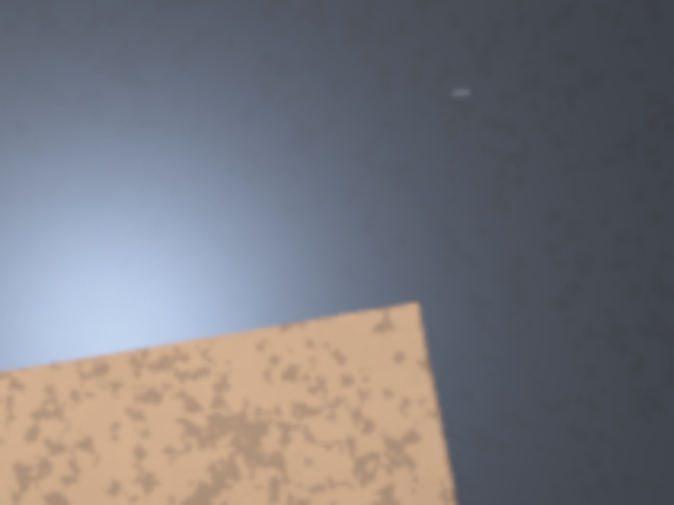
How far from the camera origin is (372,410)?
0.186m

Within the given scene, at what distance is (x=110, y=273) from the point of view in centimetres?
21.3

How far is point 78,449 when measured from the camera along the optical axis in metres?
0.179

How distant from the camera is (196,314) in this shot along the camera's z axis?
0.214 m

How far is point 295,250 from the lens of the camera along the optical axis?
21.9cm

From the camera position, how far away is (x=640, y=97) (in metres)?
0.234
